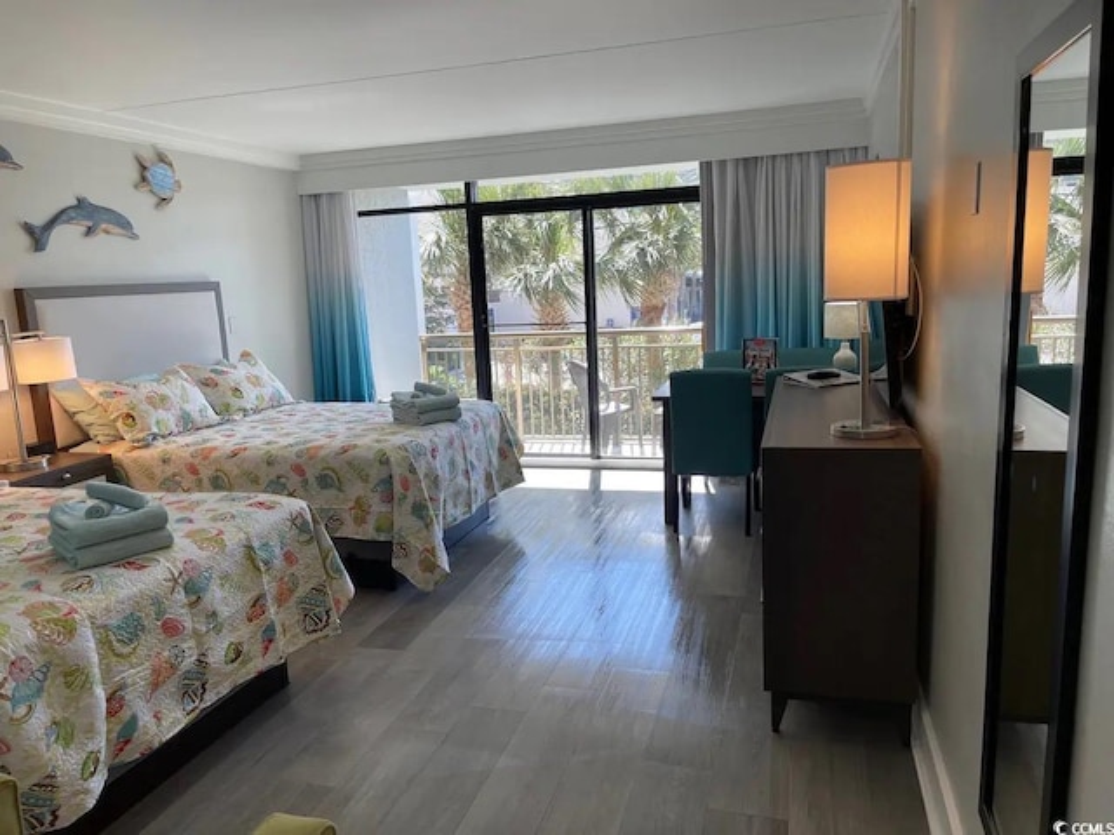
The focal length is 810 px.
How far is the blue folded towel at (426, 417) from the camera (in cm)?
425.4
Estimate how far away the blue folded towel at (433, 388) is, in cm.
440.4
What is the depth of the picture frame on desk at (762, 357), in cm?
478.9
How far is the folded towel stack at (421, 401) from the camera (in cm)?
427.3
